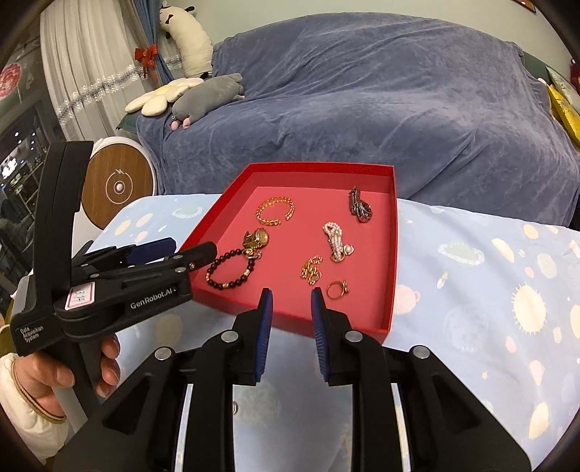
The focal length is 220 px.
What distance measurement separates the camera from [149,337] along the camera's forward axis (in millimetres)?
223

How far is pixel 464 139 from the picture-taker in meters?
0.511

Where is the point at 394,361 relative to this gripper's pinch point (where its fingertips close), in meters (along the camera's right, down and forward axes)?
(0.038, 0.011, -0.061)

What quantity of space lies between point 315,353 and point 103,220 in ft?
3.724

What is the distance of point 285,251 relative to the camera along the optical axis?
0.285 m

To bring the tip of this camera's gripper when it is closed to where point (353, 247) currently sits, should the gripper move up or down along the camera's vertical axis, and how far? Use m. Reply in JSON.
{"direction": "up", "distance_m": 0.023}

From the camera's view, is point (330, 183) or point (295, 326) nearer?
point (295, 326)

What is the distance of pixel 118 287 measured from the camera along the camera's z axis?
3.51 inches

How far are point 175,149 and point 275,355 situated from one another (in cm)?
109.4

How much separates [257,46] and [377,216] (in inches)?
55.75

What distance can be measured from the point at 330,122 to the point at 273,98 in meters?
0.442

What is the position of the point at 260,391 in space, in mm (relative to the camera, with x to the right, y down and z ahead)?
(-27, 144, 169)

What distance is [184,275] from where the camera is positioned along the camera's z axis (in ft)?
0.384

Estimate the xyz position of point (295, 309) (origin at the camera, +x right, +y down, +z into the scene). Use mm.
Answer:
(6, 77, 225)

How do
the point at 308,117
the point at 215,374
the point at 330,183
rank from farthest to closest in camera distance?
the point at 308,117
the point at 330,183
the point at 215,374

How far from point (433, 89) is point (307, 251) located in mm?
999

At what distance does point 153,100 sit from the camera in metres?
0.915

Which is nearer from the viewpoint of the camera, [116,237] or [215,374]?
[215,374]

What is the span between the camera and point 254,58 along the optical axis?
1.062m

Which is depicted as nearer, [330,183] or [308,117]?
[330,183]

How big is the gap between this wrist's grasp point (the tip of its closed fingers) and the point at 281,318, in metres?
0.064

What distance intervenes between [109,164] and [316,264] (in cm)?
111.9

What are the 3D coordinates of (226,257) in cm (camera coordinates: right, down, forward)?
(-8.6, 2.9, 29.2)

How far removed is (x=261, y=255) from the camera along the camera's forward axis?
0.288m

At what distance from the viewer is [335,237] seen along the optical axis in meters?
0.264

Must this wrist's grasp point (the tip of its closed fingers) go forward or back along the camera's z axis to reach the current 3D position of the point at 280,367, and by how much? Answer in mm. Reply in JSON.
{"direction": "forward", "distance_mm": 54}

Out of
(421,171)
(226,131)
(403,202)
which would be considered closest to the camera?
(403,202)
